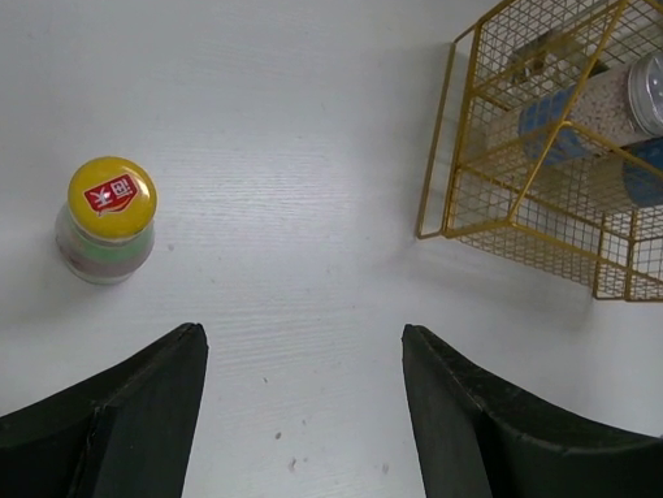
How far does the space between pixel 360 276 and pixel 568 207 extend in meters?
0.279

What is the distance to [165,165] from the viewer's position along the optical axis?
393 millimetres

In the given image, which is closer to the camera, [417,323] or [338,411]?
[338,411]

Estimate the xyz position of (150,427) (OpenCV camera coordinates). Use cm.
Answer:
(-3.7, 3.7, 10.2)

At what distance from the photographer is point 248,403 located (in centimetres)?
39.9

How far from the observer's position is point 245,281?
0.409 metres

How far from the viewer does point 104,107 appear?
0.379m

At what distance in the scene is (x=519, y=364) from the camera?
52.5 centimetres

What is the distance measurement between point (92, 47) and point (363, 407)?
360 millimetres

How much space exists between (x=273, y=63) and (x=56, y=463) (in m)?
0.421

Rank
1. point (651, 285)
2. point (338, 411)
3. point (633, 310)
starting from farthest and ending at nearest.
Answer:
point (633, 310) → point (651, 285) → point (338, 411)

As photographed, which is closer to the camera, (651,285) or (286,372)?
(286,372)

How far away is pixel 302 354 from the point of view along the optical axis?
0.424 m

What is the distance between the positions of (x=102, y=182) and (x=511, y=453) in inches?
7.10

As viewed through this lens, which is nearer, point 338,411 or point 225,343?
point 225,343

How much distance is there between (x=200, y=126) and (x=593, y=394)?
0.504m

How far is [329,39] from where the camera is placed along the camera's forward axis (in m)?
0.470

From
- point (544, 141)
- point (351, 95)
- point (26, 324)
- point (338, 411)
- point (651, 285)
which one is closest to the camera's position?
point (26, 324)

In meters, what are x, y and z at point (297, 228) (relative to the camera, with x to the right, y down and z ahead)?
(-0.029, -0.017, 0.434)

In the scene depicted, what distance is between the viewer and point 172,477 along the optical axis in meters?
0.115

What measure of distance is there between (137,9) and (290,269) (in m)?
0.234

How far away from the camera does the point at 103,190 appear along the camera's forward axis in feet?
0.641

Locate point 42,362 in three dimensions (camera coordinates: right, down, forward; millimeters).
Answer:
(-199, 78, 341)
